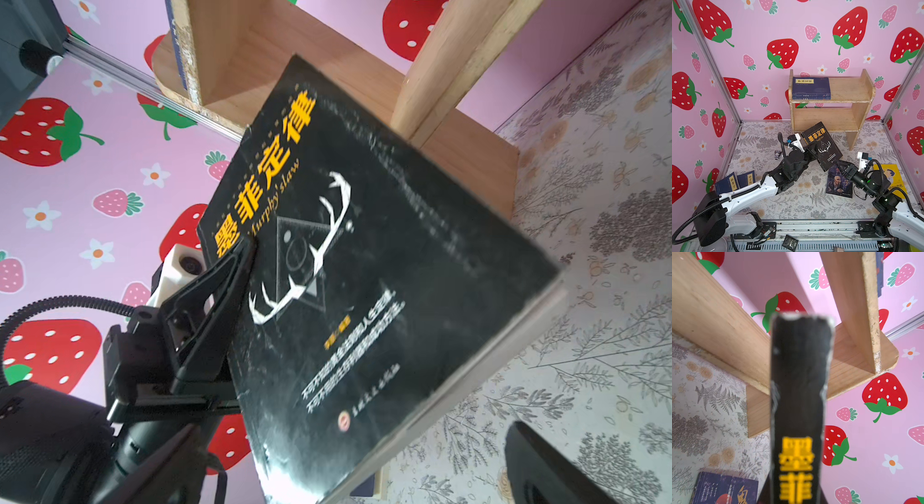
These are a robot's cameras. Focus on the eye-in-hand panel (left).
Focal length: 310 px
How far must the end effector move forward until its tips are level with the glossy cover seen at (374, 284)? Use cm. I'd say 4.4cm.
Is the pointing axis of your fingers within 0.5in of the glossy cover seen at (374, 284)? nope
